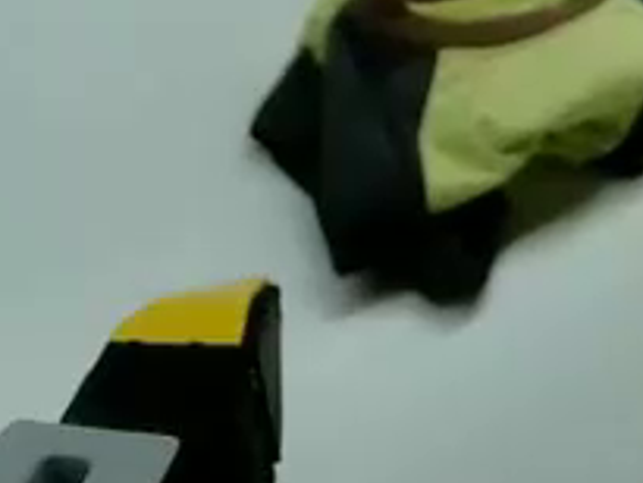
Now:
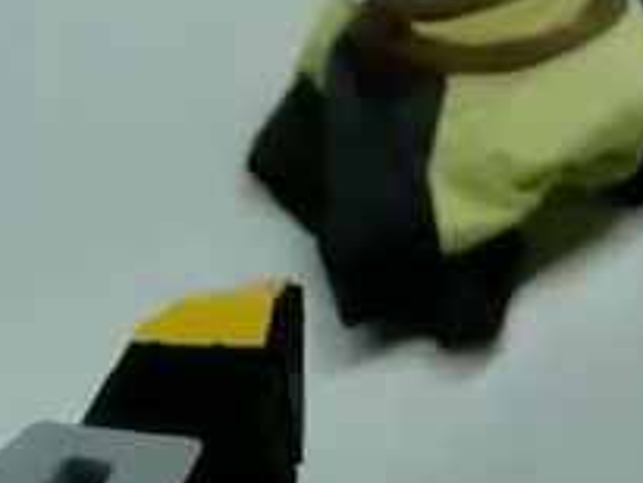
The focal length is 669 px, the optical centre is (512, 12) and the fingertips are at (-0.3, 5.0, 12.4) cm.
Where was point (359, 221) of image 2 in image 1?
[352, 185]
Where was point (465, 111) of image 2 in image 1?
[456, 83]
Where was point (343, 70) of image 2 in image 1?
[342, 45]
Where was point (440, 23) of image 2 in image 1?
[434, 3]
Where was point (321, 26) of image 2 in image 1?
[321, 5]
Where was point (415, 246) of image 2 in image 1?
[405, 207]
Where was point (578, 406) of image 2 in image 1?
[560, 363]
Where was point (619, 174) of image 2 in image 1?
[602, 146]
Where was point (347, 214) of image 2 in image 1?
[342, 179]
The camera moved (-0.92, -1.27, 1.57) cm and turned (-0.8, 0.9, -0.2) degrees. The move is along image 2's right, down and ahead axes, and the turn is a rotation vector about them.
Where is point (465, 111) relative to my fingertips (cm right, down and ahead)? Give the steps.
Match in image 1: (456, 83)
Lens distortion: small
Corrected for the turn = (456, 83) rotated by (0.8, -0.9, 0.2) degrees = (445, 73)
Disparity in y = 73 - 111 = -38 px
Pixels from centre = 73 - 12 = 61 px
Depth = (focal length * move down - pixels from centre * move ahead) / disparity = (669 * (-1.27) - 61 * 1.57) / (-38) = (-849.63 - 95.77) / (-38) = -945.4 / (-38) = 24.9 cm
Right of the camera = (x - centre x) * depth / focal length = (465 - 512) * 24.9 / 669 = -1.7 cm
Down from the camera = (y - centre y) * depth / focal length = (111 - 12) * 24.9 / 669 = 3.7 cm
From the fingertips = (right, down, depth) - fingertips = (-1.7, 3.7, 24.9) - (-0.3, 5.0, 12.4) = (-1.4, -1.3, 12.5) cm
Would closing now pinch that exact spot? no
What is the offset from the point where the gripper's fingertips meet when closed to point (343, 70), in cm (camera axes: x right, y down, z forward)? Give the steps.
Match in image 1: (342, 45)
Lens distortion: small
Corrected for the turn = (342, 45) rotated by (0.8, -0.9, 0.2) degrees = (331, 35)
Disparity in y = 35 - 70 = -35 px
Pixels from centre = 35 - 12 = 23 px
Depth = (focal length * move down - pixels from centre * move ahead) / disparity = (669 * (-1.27) - 23 * 1.57) / (-35) = (-849.63 - 36.11) / (-35) = -885.74 / (-35) = 25.3 cm
Right of the camera ≈ -6.6 cm
Down from the camera ≈ 2.3 cm
From the fingertips = (right, down, depth) - fingertips = (-6.6, 2.3, 25.3) - (-0.3, 5.0, 12.4) = (-6.3, -2.7, 12.9) cm
Would closing now pinch that exact spot? no
